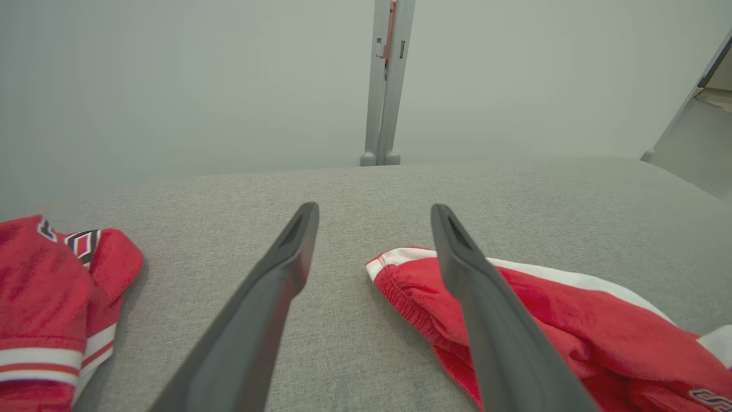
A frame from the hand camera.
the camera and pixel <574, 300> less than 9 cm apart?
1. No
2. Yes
1
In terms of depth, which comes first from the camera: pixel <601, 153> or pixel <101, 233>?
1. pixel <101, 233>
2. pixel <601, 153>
1
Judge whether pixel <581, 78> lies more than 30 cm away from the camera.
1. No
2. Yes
2
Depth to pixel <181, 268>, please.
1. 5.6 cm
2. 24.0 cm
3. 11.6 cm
2
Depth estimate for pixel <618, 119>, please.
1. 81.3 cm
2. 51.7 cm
1
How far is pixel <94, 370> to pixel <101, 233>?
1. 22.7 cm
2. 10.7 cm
2
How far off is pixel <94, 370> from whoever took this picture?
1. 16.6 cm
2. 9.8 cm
1
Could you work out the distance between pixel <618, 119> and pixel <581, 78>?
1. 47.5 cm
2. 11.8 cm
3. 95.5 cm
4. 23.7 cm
4
